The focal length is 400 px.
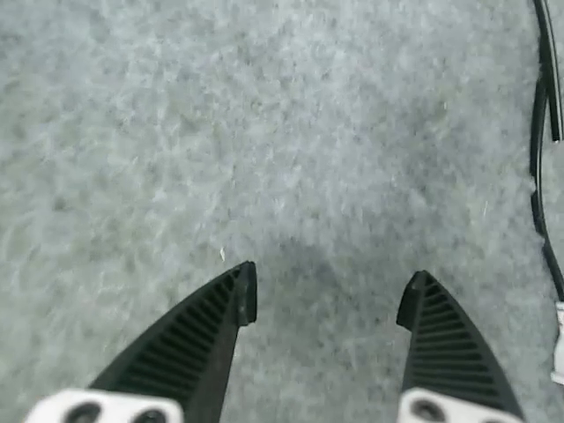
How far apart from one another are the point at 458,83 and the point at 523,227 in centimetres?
7.2

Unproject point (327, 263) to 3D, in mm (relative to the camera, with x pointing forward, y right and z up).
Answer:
(164, 16, -21)

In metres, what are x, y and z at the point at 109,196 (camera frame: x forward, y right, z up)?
(0.146, -0.066, 0.006)

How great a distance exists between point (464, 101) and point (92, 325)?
0.577 ft

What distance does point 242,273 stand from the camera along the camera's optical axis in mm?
120

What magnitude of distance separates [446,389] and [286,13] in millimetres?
140

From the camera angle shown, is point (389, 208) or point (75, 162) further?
point (389, 208)

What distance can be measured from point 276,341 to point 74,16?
142 mm

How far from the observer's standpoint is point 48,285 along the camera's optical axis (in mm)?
143

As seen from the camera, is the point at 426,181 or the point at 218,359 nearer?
the point at 218,359

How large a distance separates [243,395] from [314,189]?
0.086 meters

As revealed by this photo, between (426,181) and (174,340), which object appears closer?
(174,340)

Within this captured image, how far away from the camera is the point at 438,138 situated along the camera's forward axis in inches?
6.76

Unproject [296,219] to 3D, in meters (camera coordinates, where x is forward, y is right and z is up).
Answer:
(0.160, 0.003, -0.003)

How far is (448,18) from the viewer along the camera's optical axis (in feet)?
0.560

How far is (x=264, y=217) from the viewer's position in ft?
0.517

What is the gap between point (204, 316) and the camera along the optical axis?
102 millimetres

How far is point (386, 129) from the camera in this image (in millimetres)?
167

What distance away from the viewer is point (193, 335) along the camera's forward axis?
95 millimetres

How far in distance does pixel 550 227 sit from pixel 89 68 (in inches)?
8.16

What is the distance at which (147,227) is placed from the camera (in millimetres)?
149

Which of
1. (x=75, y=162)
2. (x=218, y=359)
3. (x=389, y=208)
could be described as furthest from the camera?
(x=389, y=208)

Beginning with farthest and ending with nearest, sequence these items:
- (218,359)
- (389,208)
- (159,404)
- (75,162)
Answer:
(389,208), (75,162), (218,359), (159,404)
